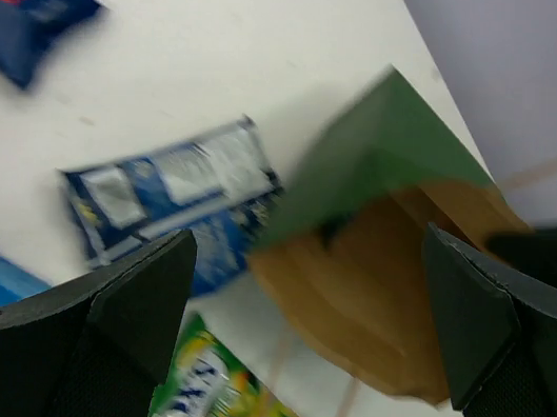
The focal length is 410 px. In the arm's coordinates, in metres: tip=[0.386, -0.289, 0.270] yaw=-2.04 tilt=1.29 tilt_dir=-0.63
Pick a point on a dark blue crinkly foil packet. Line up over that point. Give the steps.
Dark blue crinkly foil packet: pixel (33, 3)
Where the gripper would land: (162, 321)
Gap right in the picture ~ -0.148 m
Gap up in the picture ~ 0.234 m
Picture right, in the arm's axes = (cos(yaw), sin(yaw)) = (cos(-2.04), sin(-2.04)) = (-0.452, -0.892)
Picture up, in the arm's axes = (-sin(yaw), cos(yaw)) = (0.892, -0.452)
Move = gap right * picture right + gap up * picture up = -0.148 * (-0.452, -0.892) + 0.234 * (0.892, -0.452) = (0.276, 0.026) m
Target = tip + move = (0.386, -0.289) + (0.276, 0.026) = (0.662, -0.263) m
Length of the move = sqrt(0.276**2 + 0.026**2) = 0.277 m
Lined up before the move (within 0.02 m)? 0.277 >= 0.02, so no
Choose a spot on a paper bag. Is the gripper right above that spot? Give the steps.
Paper bag: pixel (335, 257)
Where the gripper would land: (162, 321)
Gap right in the picture ~ 0.139 m
Gap up in the picture ~ 0.062 m
Picture right, in the arm's axes = (cos(yaw), sin(yaw)) = (cos(-2.04), sin(-2.04)) = (-0.452, -0.892)
Picture up, in the arm's axes = (-sin(yaw), cos(yaw)) = (0.892, -0.452)
Move = gap right * picture right + gap up * picture up = 0.139 * (-0.452, -0.892) + 0.062 * (0.892, -0.452) = (-0.008, -0.152) m
Target = tip + move = (0.386, -0.289) + (-0.008, -0.152) = (0.378, -0.441) m
Length of the move = sqrt((-0.008)**2 + (-0.152)**2) = 0.152 m
Lined up (within 0.02 m)? 0.152 >= 0.02, so no
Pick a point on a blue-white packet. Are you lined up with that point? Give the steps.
Blue-white packet: pixel (211, 183)
Where the gripper would land: (162, 321)
Gap right in the picture ~ 0.019 m
Gap up in the picture ~ 0.122 m
Picture right, in the arm's axes = (cos(yaw), sin(yaw)) = (cos(-2.04), sin(-2.04)) = (-0.452, -0.892)
Picture up, in the arm's axes = (-sin(yaw), cos(yaw)) = (0.892, -0.452)
Move = gap right * picture right + gap up * picture up = 0.019 * (-0.452, -0.892) + 0.122 * (0.892, -0.452) = (0.100, -0.072) m
Target = tip + move = (0.386, -0.289) + (0.100, -0.072) = (0.486, -0.361) m
Length of the move = sqrt(0.100**2 + (-0.072)**2) = 0.123 m
Lined up (within 0.02 m)? 0.123 >= 0.02, so no
